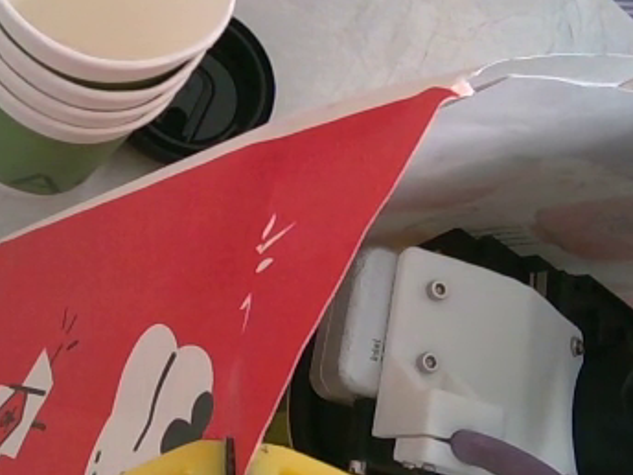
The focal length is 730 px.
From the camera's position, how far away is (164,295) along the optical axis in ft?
0.429

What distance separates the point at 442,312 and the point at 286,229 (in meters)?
0.102

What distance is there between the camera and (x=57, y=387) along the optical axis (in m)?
0.164

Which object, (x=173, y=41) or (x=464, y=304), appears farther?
(x=173, y=41)

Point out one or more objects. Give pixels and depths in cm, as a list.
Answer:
- bag (190, 302): 12.2 cm

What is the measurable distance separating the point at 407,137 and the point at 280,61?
37.3 centimetres

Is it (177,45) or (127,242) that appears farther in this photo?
(177,45)

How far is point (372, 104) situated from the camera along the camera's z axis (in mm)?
107

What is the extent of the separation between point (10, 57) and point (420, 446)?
0.174m

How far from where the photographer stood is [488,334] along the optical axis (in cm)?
20.3

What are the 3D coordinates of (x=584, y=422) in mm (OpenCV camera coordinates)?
(72, 50, 205)

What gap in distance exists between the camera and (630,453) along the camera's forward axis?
19.1cm

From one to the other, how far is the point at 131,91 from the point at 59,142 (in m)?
0.049

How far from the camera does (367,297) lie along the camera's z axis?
19.9 cm

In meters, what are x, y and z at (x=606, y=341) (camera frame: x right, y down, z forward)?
(0.091, 0.033, 0.242)

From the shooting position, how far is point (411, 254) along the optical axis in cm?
20.0

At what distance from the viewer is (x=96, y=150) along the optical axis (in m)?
0.291

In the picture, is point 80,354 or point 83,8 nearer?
point 80,354
